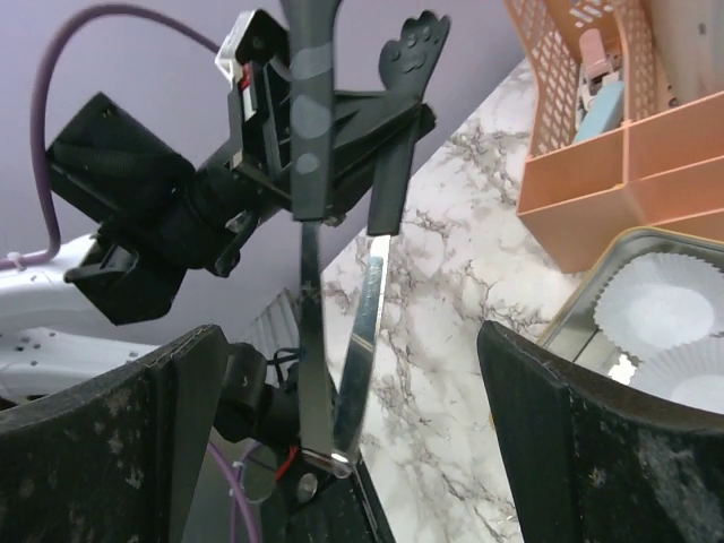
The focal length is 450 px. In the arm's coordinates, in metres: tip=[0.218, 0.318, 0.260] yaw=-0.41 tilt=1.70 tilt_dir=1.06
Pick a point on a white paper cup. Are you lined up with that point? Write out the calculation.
White paper cup: at (662, 304)
Where the gripper would land, going straight down: (612, 537)
Error right in the picture ≈ 0.097 m
Error up in the picture ≈ 0.129 m
Picture right, in the arm's axes = (cos(yaw), sin(yaw)) = (cos(-0.41), sin(-0.41)) = (0.917, -0.399)
Picture up, in the arm's axes = (-sin(yaw), cos(yaw)) = (0.399, 0.917)
Move = error right × picture right + error up × picture up = 0.097 × (0.917, -0.399) + 0.129 × (0.399, 0.917) = (0.140, 0.080) m
Goal = tip + move = (0.218, 0.318) + (0.140, 0.080) = (0.358, 0.398) m
Distance to move = √(0.140² + 0.080²) = 0.161 m
Lined up (within 0.02 m)? 0.161 ≥ 0.02, so no
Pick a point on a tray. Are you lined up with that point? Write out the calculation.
Tray: at (571, 336)
Where the gripper would land, going straight down: (612, 537)
Error right in the picture ≈ 0.033 m (measured parallel to the ground, though from here the point appears left of the landing spot)
Error up in the picture ≈ 0.123 m
Picture right, in the arm's axes = (cos(yaw), sin(yaw)) = (cos(-0.41), sin(-0.41)) = (0.917, -0.399)
Picture up, in the arm's axes = (-sin(yaw), cos(yaw)) = (0.399, 0.917)
Move = error right × picture right + error up × picture up = 0.033 × (0.917, -0.399) + 0.123 × (0.399, 0.917) = (0.079, 0.100) m
Goal = tip + move = (0.218, 0.318) + (0.079, 0.100) = (0.297, 0.418) m
Distance to move = √(0.079² + 0.100²) = 0.127 m
Lined up (within 0.02 m)? 0.127 ≥ 0.02, so no
